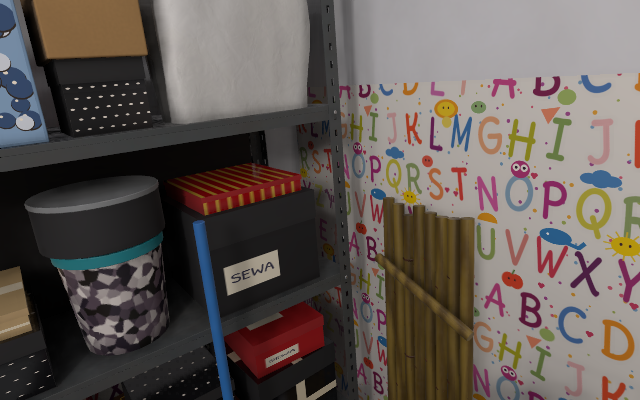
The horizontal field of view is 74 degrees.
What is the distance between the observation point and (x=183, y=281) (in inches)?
43.58

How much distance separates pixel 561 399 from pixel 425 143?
0.65 metres

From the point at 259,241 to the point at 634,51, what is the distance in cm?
79.0

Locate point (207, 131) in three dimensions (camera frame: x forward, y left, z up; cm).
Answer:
(84.9, 22.4, 13.6)

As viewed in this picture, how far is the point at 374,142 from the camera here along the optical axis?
1.21 metres

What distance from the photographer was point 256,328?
1169 millimetres

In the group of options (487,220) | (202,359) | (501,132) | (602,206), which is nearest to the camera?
(602,206)

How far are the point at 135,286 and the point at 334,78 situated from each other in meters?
0.63

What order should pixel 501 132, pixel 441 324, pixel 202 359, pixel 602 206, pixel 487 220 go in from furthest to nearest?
pixel 202 359 → pixel 441 324 → pixel 487 220 → pixel 501 132 → pixel 602 206

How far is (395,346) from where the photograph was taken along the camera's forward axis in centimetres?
121.3

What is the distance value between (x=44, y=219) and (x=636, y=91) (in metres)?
1.04

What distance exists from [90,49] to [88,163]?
38.8cm

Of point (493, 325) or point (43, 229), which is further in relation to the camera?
point (493, 325)

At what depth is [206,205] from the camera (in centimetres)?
91.9

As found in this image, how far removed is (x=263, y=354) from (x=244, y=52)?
74.6cm

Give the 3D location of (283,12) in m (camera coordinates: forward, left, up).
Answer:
(0.920, 0.079, 0.404)

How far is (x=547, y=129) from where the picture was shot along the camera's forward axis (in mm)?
819

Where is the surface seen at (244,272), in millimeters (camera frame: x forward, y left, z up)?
(984, 174, -167)

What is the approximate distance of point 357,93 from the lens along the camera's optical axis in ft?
3.99

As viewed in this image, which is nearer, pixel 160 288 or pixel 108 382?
pixel 108 382

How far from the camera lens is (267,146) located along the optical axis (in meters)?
1.45

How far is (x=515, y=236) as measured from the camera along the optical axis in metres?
0.93

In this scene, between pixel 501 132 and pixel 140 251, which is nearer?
pixel 140 251
